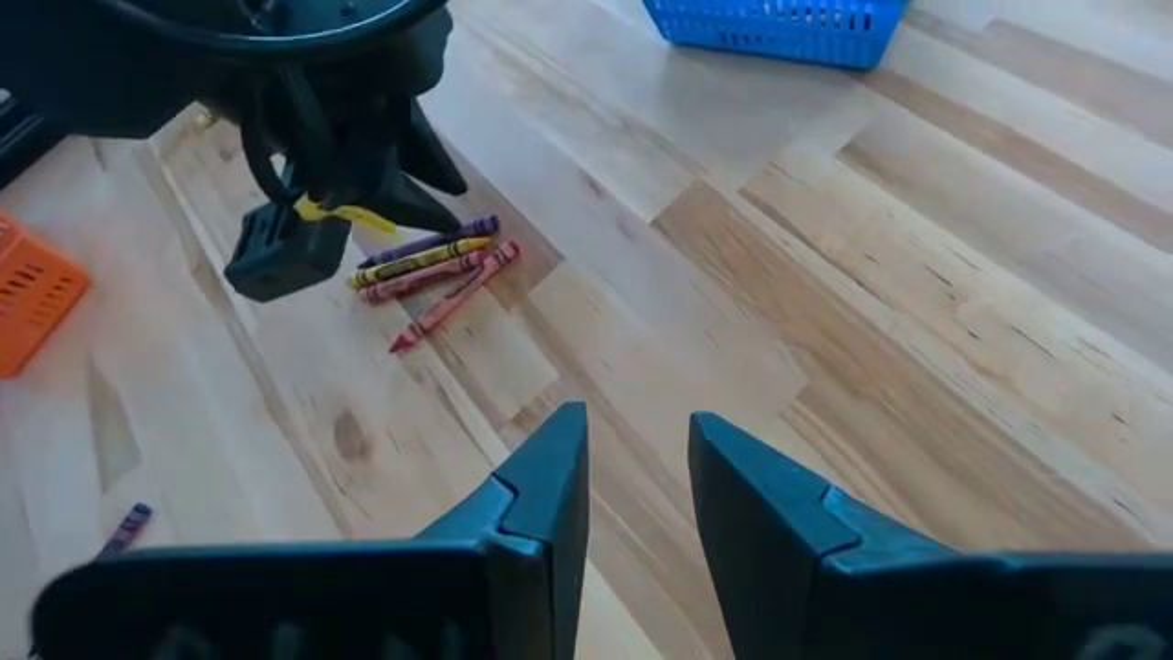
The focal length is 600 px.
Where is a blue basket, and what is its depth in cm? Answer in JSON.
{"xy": [833, 33], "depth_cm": 29.8}
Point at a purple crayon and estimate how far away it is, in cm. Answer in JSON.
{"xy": [482, 228], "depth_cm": 34.6}
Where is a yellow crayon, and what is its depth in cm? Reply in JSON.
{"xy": [429, 257], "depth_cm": 34.7}
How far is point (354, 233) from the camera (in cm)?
38.0
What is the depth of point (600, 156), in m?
0.348
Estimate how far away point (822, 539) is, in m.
0.063
